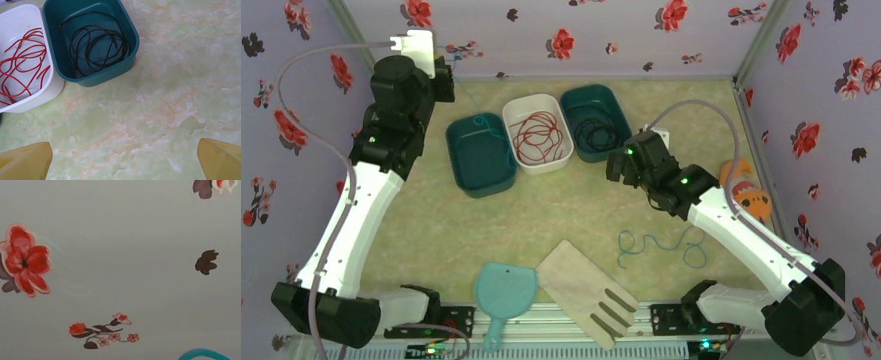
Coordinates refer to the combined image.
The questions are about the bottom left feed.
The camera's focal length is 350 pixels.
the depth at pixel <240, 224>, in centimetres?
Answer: That's 48.0 cm.
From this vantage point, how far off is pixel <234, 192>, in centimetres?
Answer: Depth: 45.6 cm.
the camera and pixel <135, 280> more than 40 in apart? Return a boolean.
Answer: False
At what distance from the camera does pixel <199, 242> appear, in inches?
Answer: It's roughly 19.5 in from the lens.
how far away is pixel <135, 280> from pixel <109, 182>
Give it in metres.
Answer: It comes to 0.155 m.
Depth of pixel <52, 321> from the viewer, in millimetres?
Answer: I'd estimate 573 mm.
